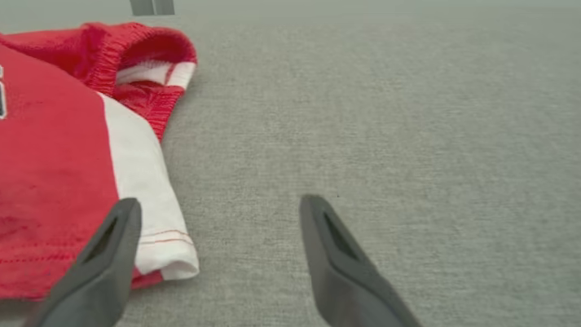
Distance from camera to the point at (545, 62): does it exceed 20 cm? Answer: Yep
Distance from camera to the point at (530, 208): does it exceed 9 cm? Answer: Yep
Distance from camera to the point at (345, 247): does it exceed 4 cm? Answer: Yep
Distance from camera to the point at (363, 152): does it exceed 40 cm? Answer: Nope
